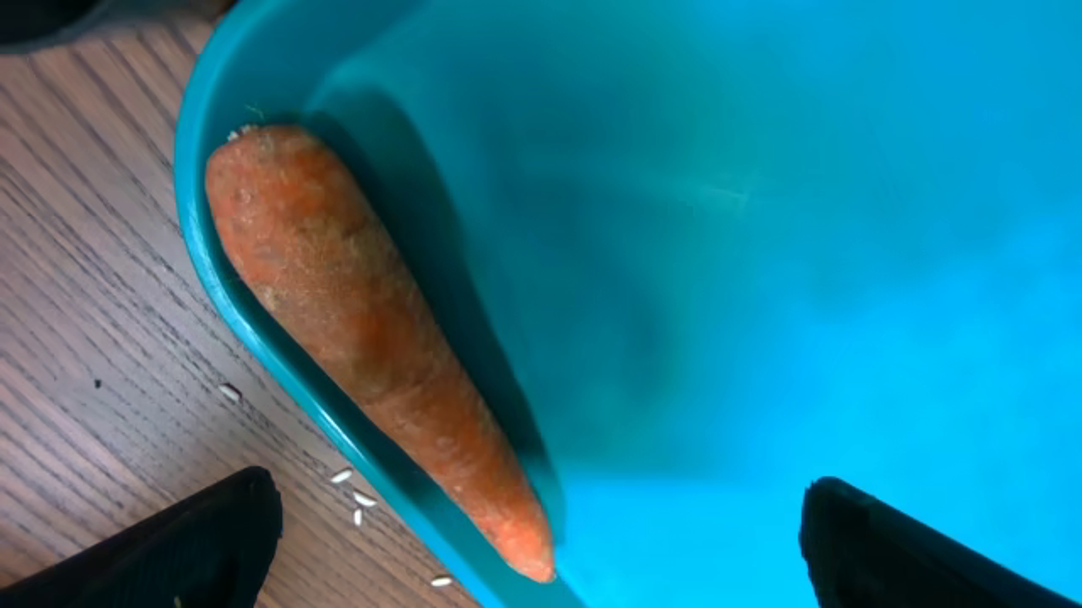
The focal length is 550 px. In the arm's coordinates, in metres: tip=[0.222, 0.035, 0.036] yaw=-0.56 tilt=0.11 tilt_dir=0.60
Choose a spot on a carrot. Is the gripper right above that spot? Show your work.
Carrot: pixel (374, 338)
Going straight down, the gripper lands at: (530, 375)
Error right in the picture ≈ -0.030 m
Error up in the picture ≈ 0.021 m
Picture right, in the arm's axes = (cos(yaw), sin(yaw)) = (cos(-0.56), sin(-0.56)) = (0.847, -0.531)
Picture up, in the arm's axes = (-sin(yaw), cos(yaw)) = (0.531, 0.847)
Move = error right * picture right + error up * picture up = -0.030 * (0.847, -0.531) + 0.021 * (0.531, 0.847) = (-0.014, 0.034) m
Goal = tip + move = (0.222, 0.035) + (-0.014, 0.034) = (0.208, 0.069) m
Distance to move = sqrt((-0.014)^2 + 0.034^2) = 0.037 m
Lined up (within 0.02 m)? 0.037 >= 0.02, so no
